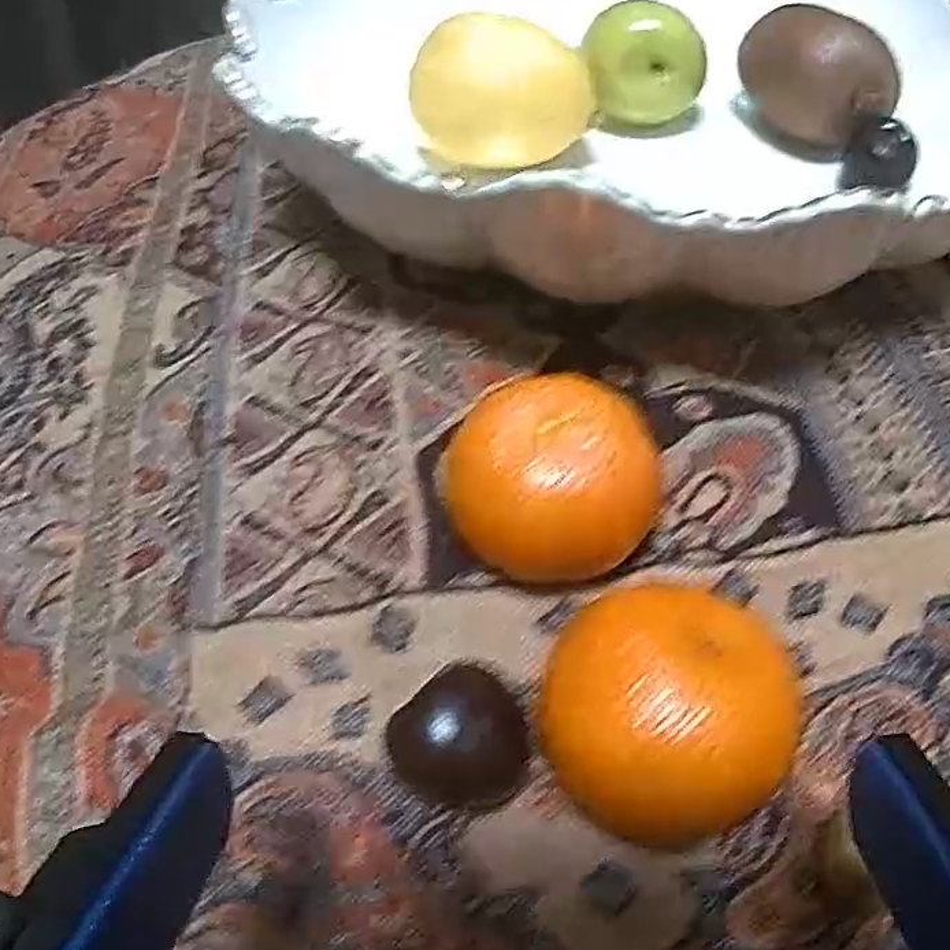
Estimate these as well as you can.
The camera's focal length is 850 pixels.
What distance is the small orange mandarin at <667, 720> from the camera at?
The small orange mandarin at <667, 720> sits about 13.1 centimeters away.
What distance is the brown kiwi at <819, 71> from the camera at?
The brown kiwi at <819, 71> sits about 25.1 centimeters away.
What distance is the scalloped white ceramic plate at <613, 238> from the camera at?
The scalloped white ceramic plate at <613, 238> sits about 17.7 centimeters away.
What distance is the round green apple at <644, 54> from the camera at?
The round green apple at <644, 54> sits about 26.0 centimeters away.
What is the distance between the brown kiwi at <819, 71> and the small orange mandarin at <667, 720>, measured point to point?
The distance is about 23.3 centimeters.
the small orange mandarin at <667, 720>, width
Best guess: 4.5 centimeters.
